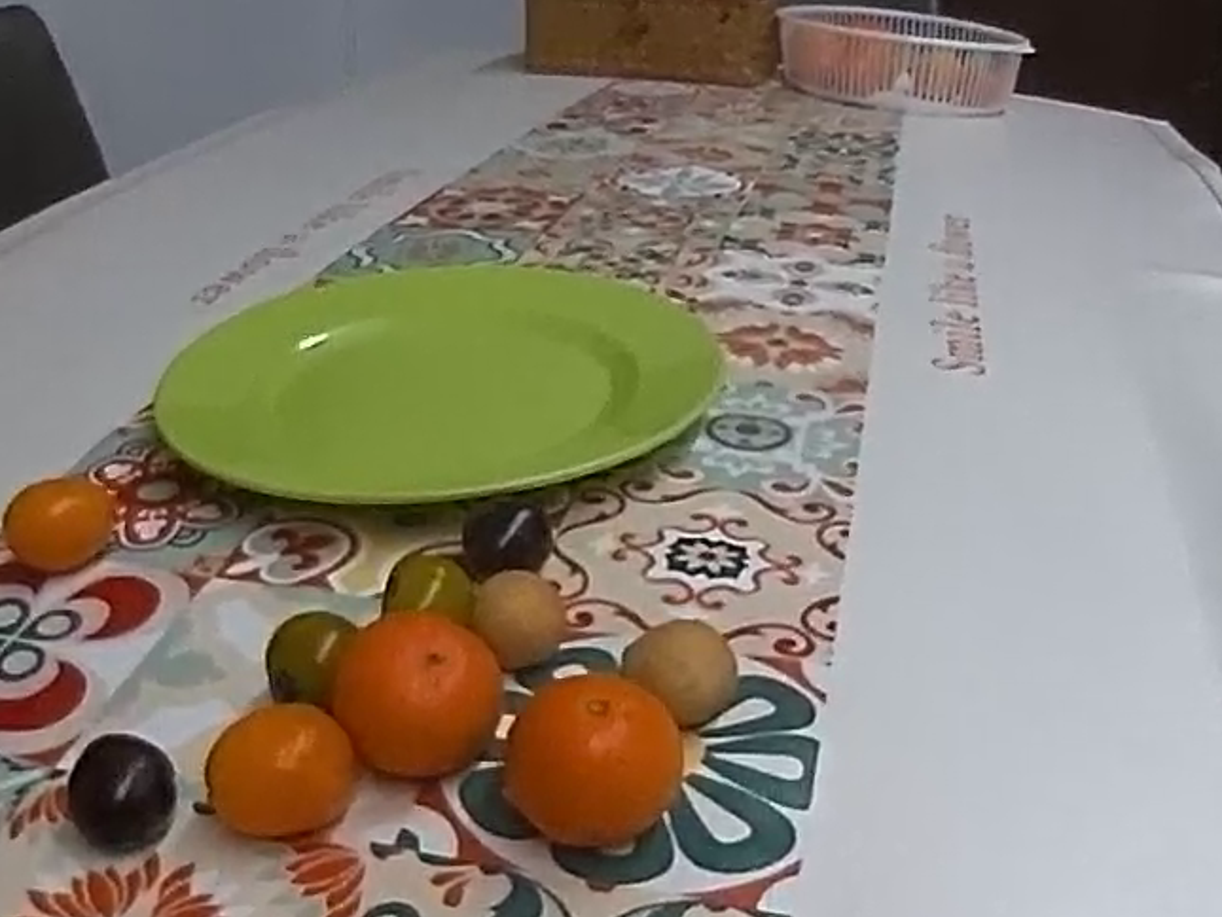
Query: Which way should I push the dark fruit @ 120,792 to get it closer to the orange @ 415,690: right or left, from the camera's view?
A) right
B) left
Result: A
Query: If the hand sits mid-frame, which side of it, left or right, has more room to spare because of the dark fruit @ 120,792?
A) left
B) right
Result: B
